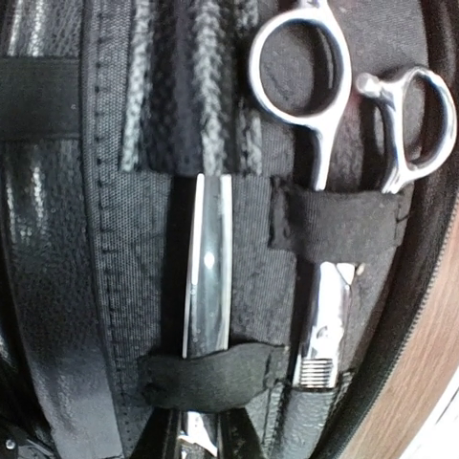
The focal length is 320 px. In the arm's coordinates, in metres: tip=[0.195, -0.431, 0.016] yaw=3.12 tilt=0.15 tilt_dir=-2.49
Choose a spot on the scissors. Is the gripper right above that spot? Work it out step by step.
Scissors: pixel (319, 349)
Going straight down, the gripper lands at: (198, 405)
Offset right in the picture ≈ 0.036 m
Offset up in the picture ≈ 0.022 m
Picture right, in the arm's axes = (cos(yaw), sin(yaw)) = (cos(3.12), sin(3.12)) = (-1.000, 0.022)
Picture up, in the arm's axes = (-sin(yaw), cos(yaw)) = (-0.022, -1.000)
Move = offset right × picture right + offset up × picture up = 0.036 × (-1.000, 0.022) + 0.022 × (-0.022, -1.000) = (-0.036, -0.021) m
Target = tip + move = (0.195, -0.431) + (-0.036, -0.021) = (0.159, -0.452) m
Length of the move = √((-0.036)² + (-0.021)²) = 0.042 m
Lined up (within 0.02 m)? 0.042 ≥ 0.02, so no
